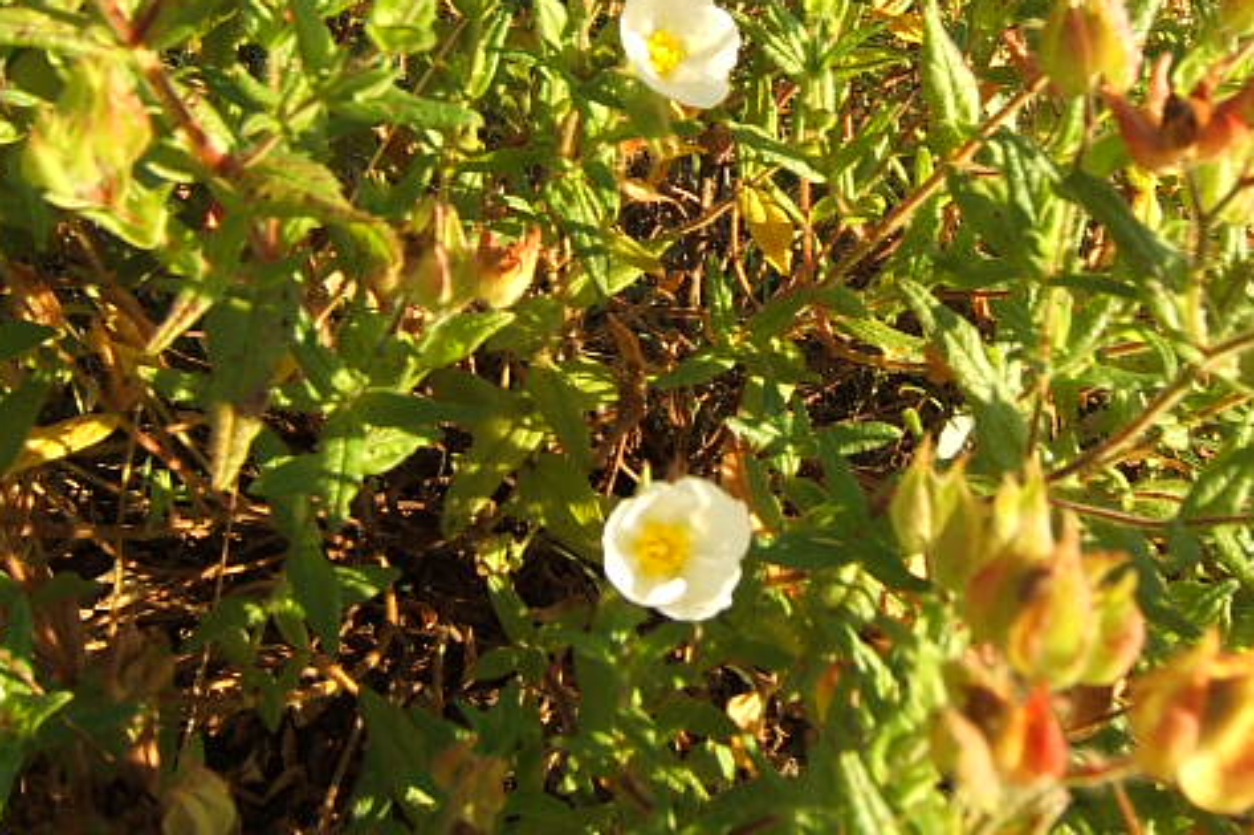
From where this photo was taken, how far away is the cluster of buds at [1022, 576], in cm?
approx. 25.5 cm
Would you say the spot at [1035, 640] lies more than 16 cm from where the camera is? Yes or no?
yes
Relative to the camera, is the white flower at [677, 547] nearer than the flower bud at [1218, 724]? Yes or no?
no
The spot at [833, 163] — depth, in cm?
approx. 40.3 cm
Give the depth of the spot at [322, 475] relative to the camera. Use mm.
approx. 345 mm
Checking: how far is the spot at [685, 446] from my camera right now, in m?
approx. 0.467 m
